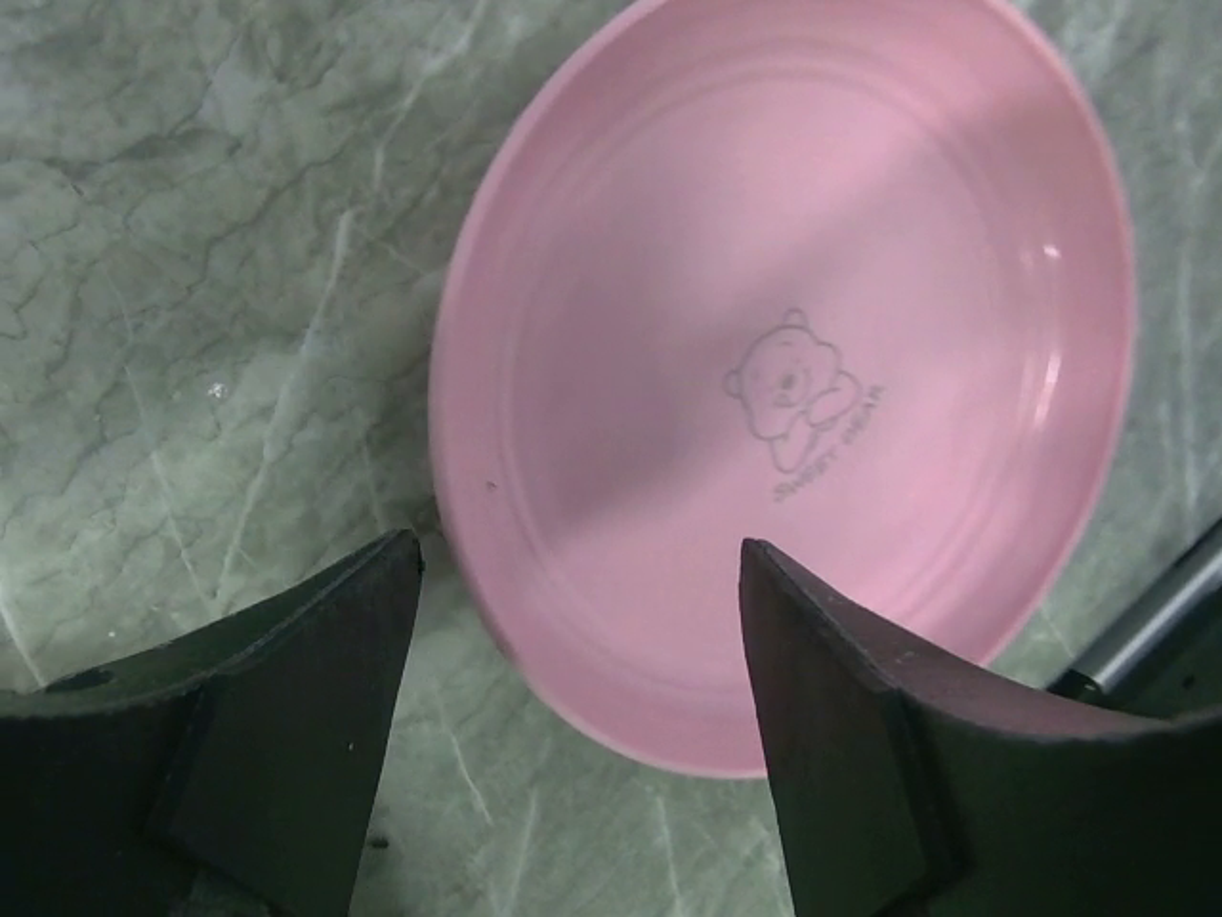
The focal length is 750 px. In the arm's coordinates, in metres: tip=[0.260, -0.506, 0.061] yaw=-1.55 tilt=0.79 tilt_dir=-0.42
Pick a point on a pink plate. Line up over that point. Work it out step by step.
Pink plate: at (791, 285)
Spot straight below the gripper: (521, 506)
Gap right in the picture ≈ 0.074 m
Gap up in the picture ≈ 0.055 m
Picture right, in the arm's axes = (cos(yaw), sin(yaw)) = (cos(-1.55), sin(-1.55)) = (0.021, -1.000)
Picture up, in the arm's axes = (-sin(yaw), cos(yaw)) = (1.000, 0.021)
Move = gap right * picture right + gap up * picture up = 0.074 * (0.021, -1.000) + 0.055 * (1.000, 0.021) = (0.057, -0.073) m
New position = tip + move = (0.260, -0.506) + (0.057, -0.073) = (0.317, -0.579) m
Length of the move = sqrt(0.057^2 + (-0.073)^2) = 0.093 m
Already lined up (within 0.02 m)? 0.093 >= 0.02, so no
